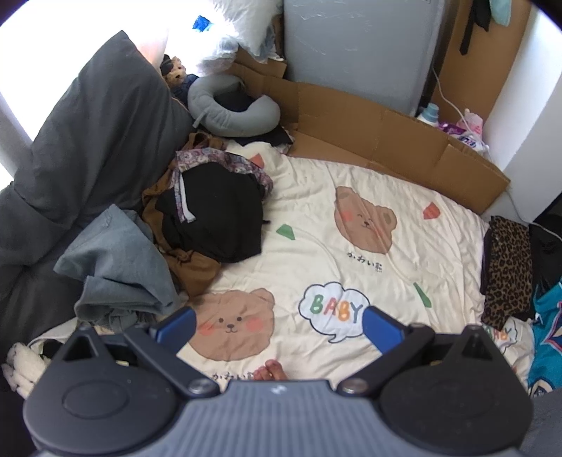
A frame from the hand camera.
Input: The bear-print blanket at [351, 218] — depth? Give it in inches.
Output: About 27.2 inches from the camera.
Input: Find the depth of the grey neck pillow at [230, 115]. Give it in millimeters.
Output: Around 691 millimeters.
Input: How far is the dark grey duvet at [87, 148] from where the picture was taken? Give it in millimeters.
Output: The camera is 474 millimeters from the dark grey duvet at [87, 148].
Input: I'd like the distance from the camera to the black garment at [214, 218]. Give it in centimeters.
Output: The black garment at [214, 218] sits about 58.9 centimeters away.
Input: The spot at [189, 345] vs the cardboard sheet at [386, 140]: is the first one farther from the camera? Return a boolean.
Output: False
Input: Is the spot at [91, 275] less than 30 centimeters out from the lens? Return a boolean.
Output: False
